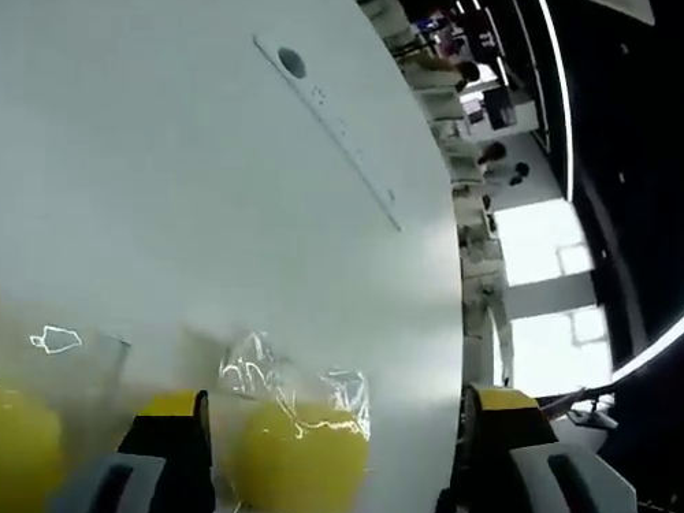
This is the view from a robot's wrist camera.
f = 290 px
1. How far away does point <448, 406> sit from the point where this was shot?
19.4 inches
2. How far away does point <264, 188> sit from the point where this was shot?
7.3 inches
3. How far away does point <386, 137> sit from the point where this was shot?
17.0 inches
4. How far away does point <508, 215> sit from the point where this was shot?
192.9 inches
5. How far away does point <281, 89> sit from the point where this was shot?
8.6 inches
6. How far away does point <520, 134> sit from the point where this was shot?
213.3 inches
